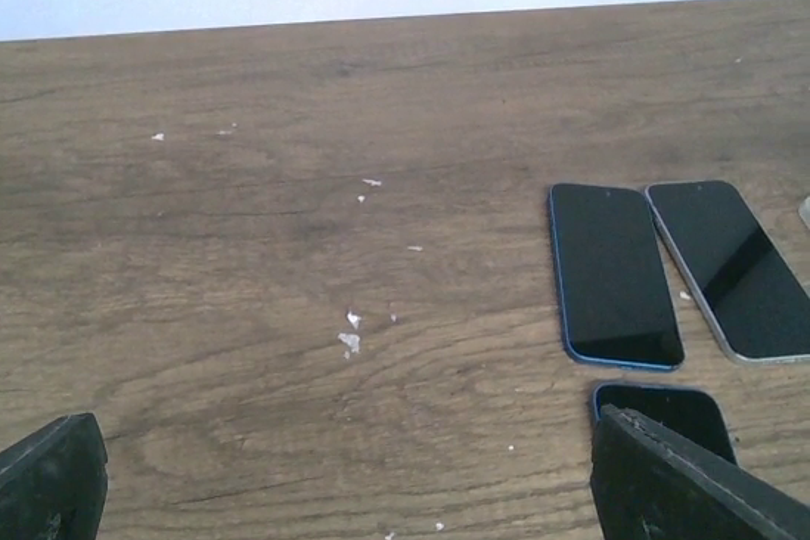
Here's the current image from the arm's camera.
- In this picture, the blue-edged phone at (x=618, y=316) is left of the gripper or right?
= right
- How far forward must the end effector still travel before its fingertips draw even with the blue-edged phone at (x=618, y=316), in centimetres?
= 23.9
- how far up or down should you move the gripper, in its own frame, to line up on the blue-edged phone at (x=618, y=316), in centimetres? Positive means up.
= -12.8
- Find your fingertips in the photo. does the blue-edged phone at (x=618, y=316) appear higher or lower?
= higher
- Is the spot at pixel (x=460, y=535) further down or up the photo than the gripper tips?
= down
